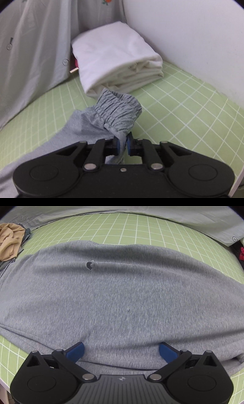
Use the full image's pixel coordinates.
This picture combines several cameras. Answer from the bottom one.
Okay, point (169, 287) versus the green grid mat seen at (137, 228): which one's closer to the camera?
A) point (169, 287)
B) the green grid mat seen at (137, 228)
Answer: A
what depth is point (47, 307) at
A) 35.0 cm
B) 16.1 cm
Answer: B
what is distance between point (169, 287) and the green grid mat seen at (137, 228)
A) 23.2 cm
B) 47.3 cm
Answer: A
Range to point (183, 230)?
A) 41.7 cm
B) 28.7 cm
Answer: B
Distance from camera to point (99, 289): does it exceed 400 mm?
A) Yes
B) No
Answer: B
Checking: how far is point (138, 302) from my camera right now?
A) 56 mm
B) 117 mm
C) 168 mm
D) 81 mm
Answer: C
